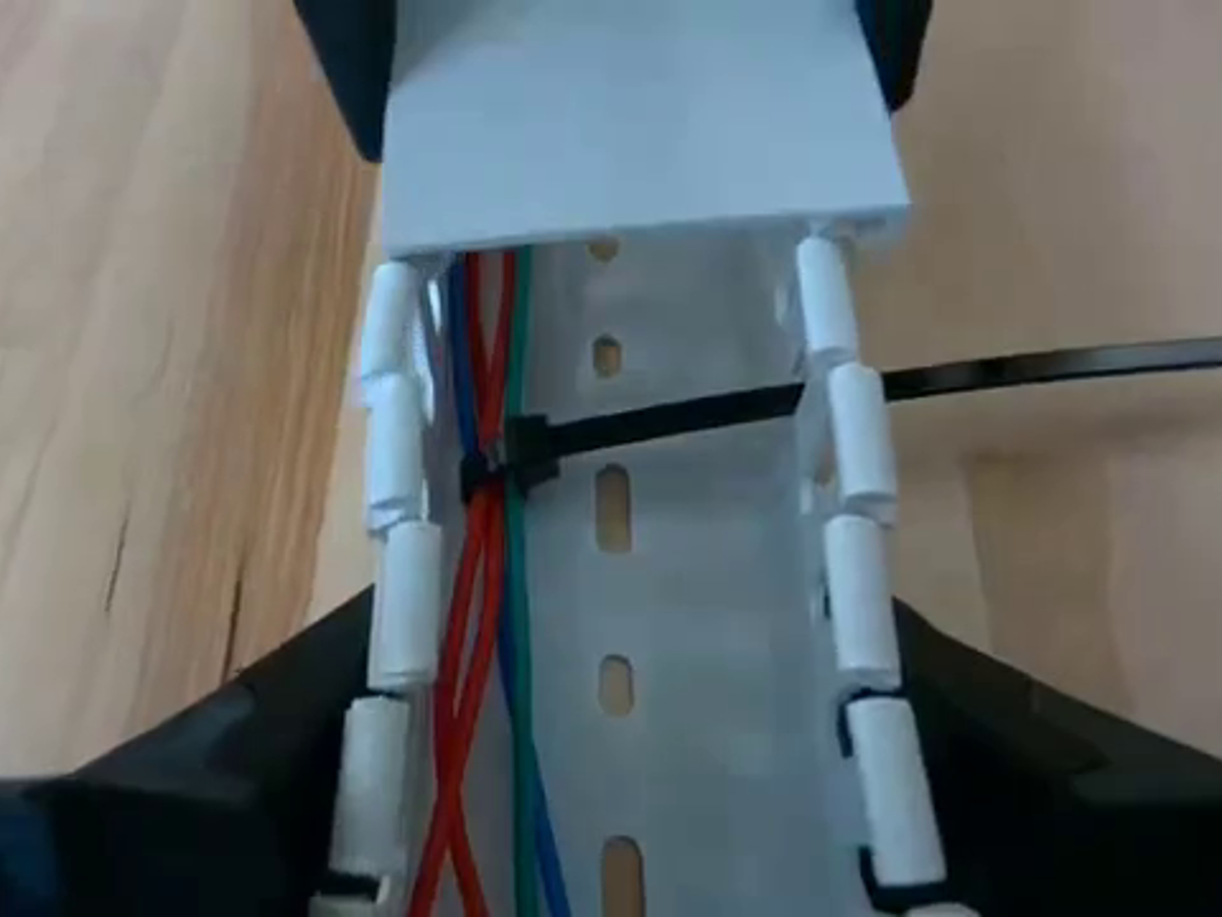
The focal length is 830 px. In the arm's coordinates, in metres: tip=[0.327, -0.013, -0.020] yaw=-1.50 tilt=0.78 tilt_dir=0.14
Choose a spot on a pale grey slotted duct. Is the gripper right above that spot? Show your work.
Pale grey slotted duct: at (691, 587)
Where the gripper would land: (607, 621)
Gap right in the picture ≈ 0.011 m
Gap up in the picture ≈ 0.004 m
Picture right, in the arm's axes = (cos(yaw), sin(yaw)) = (cos(-1.50), sin(-1.50)) = (0.071, -0.997)
Picture up, in the arm's axes = (-sin(yaw), cos(yaw)) = (0.997, 0.071)
Move = gap right * picture right + gap up * picture up = 0.011 * (0.071, -0.997) + 0.004 * (0.997, 0.071) = (0.005, -0.011) m
Goal = tip + move = (0.327, -0.013) + (0.005, -0.011) = (0.332, -0.024) m
Distance to move = sqrt(0.005^2 + (-0.011)^2) = 0.012 m
Lined up (within 0.02 m)? 0.012 < 0.02, so yes
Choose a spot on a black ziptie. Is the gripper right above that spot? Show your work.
Black ziptie: at (726, 406)
Where the gripper would land: (607, 621)
Gap right in the picture ≈ 0.018 m
Gap up in the picture ≈ 0.029 m
Picture right, in the arm's axes = (cos(yaw), sin(yaw)) = (cos(-1.50), sin(-1.50)) = (0.071, -0.997)
Picture up, in the arm's axes = (-sin(yaw), cos(yaw)) = (0.997, 0.071)
Move = gap right * picture right + gap up * picture up = 0.018 * (0.071, -0.997) + 0.029 * (0.997, 0.071) = (0.030, -0.016) m
Goal = tip + move = (0.327, -0.013) + (0.030, -0.016) = (0.357, -0.029) m
Distance to move = sqrt(0.030^2 + (-0.016)^2) = 0.034 m
Lined up (within 0.02 m)? 0.034 >= 0.02, so no
